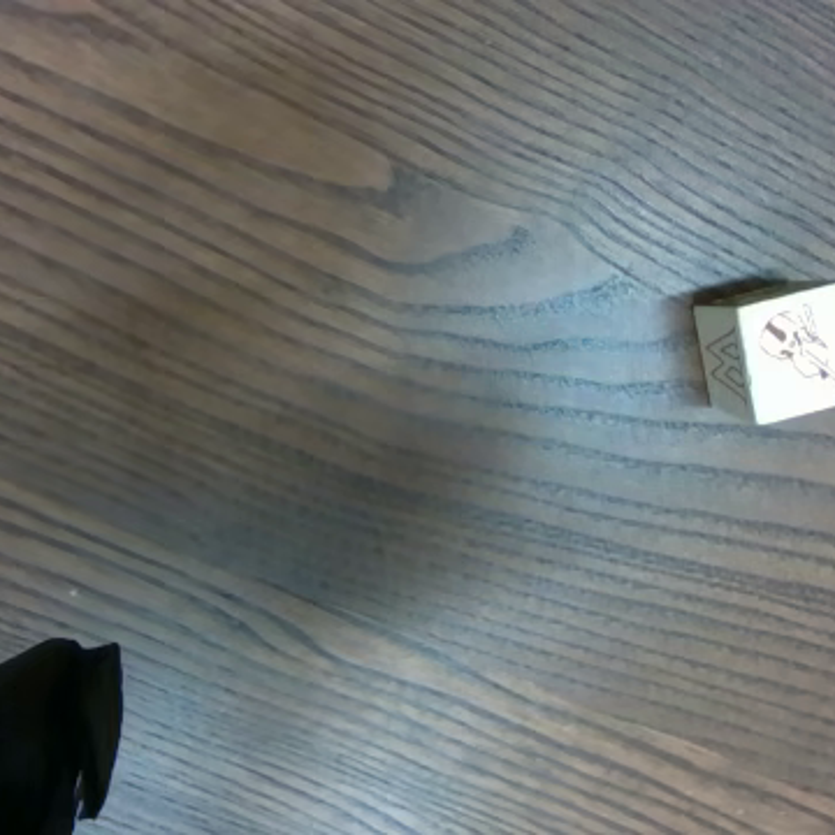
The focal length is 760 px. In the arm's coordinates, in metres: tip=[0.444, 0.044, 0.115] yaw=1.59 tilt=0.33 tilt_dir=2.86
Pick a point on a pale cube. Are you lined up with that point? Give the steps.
Pale cube: at (782, 351)
Spot straight below the gripper: (417, 478)
Error right in the image ≈ 0.090 m
Error up in the image ≈ 0.038 m
Image right, in the arm's axes = (cos(yaw), sin(yaw)) = (cos(1.59), sin(1.59)) = (-0.019, 1.000)
Image up, in the arm's axes = (-sin(yaw), cos(yaw)) = (-1.000, -0.019)
Move = error right × image right + error up × image up = 0.090 × (-0.019, 1.000) + 0.038 × (-1.000, -0.019) = (-0.040, 0.089) m
Goal = tip + move = (0.444, 0.044) + (-0.040, 0.089) = (0.404, 0.133) m
Distance to move = √((-0.040)² + 0.089²) = 0.098 m
Lined up (within 0.02 m)? 0.098 ≥ 0.02, so no
